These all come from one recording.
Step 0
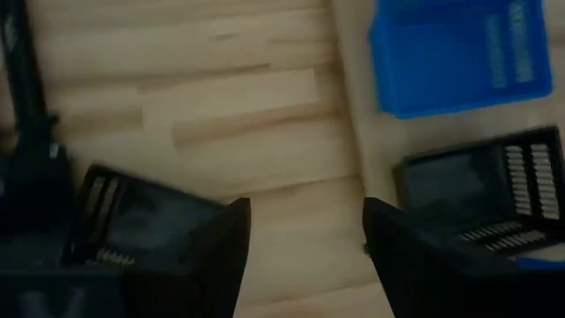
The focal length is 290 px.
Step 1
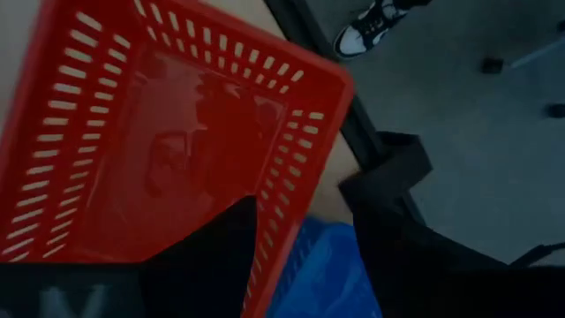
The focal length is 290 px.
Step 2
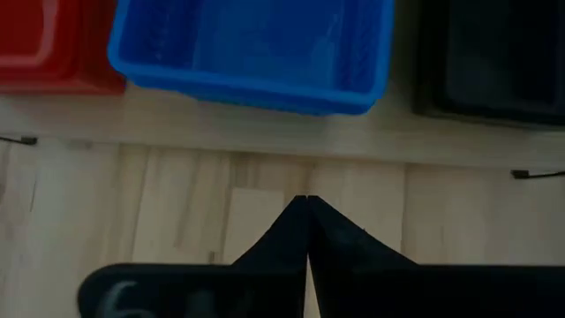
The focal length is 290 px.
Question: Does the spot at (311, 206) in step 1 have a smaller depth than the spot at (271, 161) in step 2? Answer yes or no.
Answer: yes

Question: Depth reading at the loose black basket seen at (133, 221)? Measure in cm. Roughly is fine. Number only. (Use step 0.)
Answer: 31

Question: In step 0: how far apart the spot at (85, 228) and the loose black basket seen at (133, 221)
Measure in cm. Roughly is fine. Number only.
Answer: 5

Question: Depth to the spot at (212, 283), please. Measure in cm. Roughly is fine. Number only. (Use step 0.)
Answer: 7

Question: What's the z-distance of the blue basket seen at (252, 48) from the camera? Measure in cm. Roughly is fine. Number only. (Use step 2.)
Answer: 19

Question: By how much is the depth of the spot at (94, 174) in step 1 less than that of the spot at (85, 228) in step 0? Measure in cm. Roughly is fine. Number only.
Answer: 14

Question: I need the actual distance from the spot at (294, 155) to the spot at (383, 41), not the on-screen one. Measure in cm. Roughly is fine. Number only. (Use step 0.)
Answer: 15

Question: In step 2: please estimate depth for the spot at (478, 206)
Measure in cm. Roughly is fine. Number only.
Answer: 22

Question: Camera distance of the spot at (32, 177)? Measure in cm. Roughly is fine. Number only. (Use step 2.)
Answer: 23

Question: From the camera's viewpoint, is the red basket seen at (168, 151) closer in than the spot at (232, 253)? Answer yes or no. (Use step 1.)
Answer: no

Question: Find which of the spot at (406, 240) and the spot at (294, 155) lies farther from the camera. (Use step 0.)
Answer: spot at (294, 155)

